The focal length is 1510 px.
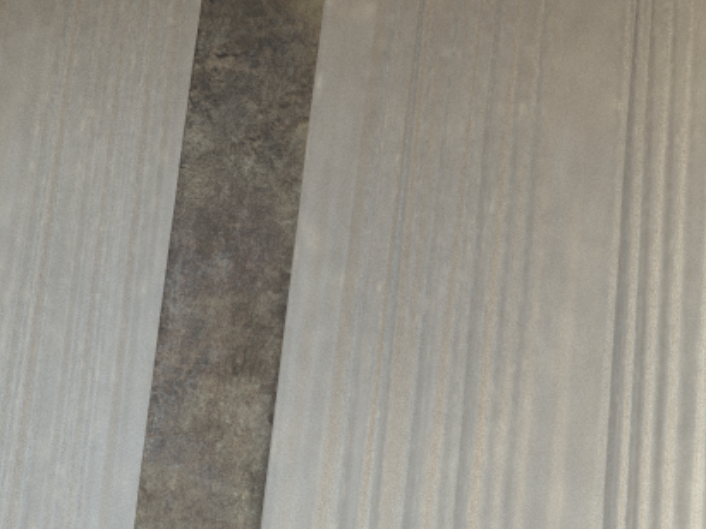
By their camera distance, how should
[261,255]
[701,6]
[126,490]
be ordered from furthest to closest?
[701,6]
[261,255]
[126,490]

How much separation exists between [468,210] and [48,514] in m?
3.94

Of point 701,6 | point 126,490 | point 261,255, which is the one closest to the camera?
point 126,490

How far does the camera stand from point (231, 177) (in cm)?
1220

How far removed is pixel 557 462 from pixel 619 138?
278 centimetres

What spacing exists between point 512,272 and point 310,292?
1582mm

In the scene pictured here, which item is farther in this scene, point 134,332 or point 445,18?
point 445,18

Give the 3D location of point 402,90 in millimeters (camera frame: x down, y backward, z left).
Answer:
(-1367, -12316, -412)

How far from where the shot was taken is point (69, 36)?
12.3 metres

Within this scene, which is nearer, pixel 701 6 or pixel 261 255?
pixel 261 255

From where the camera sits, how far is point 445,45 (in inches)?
494

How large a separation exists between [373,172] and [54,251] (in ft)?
8.20

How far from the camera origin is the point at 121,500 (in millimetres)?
11088

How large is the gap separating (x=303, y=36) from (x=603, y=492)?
14.5ft

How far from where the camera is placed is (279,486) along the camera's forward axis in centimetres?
1113

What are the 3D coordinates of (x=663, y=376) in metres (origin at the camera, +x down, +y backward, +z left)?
(0.86, -11.59, -2.41)

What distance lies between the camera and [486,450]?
1135 centimetres

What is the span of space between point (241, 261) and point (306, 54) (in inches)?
73.2

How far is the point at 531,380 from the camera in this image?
454 inches

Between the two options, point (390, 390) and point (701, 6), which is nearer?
point (390, 390)

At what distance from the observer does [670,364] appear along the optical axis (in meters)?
11.6

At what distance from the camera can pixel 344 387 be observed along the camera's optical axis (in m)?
11.5

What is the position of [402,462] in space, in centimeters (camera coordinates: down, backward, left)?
(149, -1130, -37)
